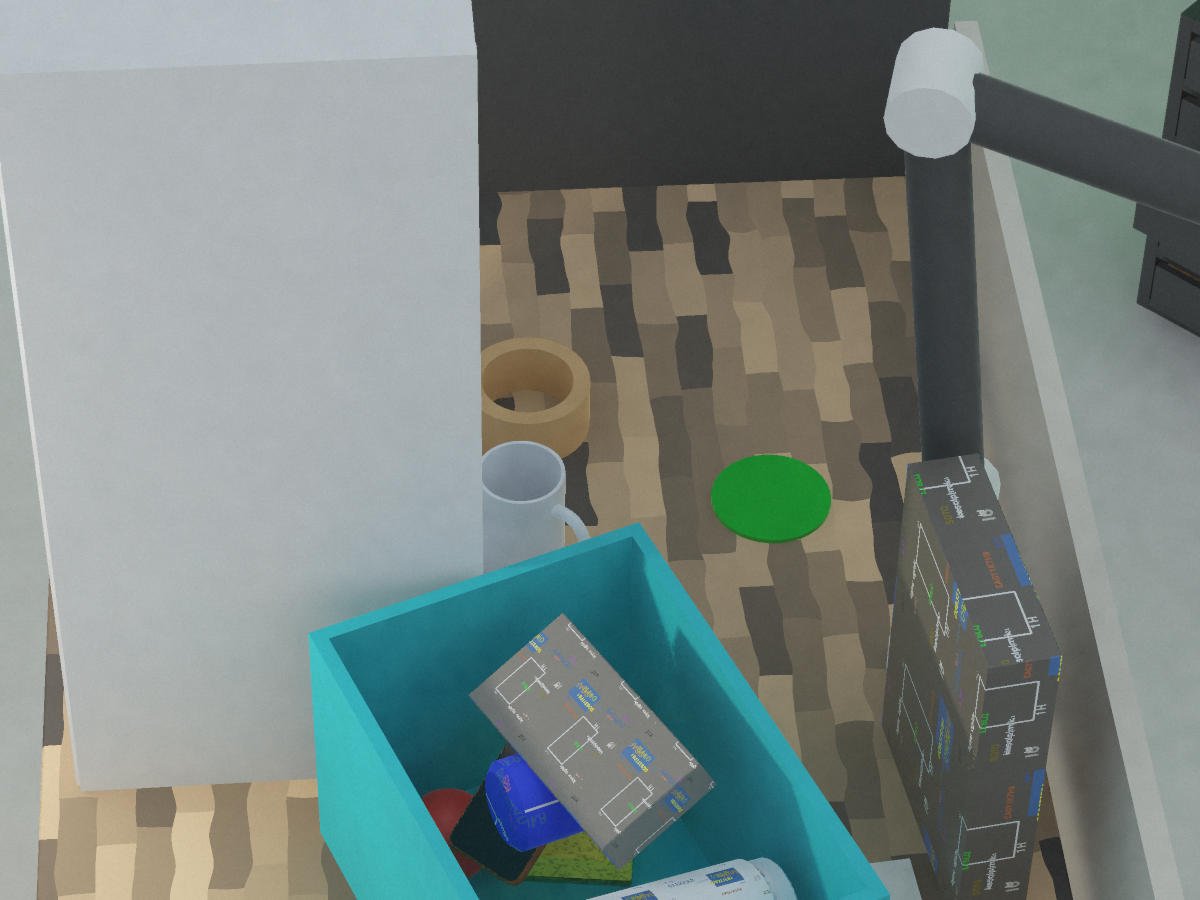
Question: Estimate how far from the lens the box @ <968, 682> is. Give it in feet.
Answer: approx. 8.6 ft

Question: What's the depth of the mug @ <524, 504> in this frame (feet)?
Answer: approx. 9.6 ft

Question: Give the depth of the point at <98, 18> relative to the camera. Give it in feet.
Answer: approx. 7.9 ft

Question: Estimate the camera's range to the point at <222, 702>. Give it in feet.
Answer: approx. 9.1 ft

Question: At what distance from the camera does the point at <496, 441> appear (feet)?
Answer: approx. 10.1 ft

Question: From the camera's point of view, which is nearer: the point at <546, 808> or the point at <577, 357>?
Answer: the point at <546, 808>

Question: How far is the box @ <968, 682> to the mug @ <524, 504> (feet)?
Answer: approx. 1.5 ft

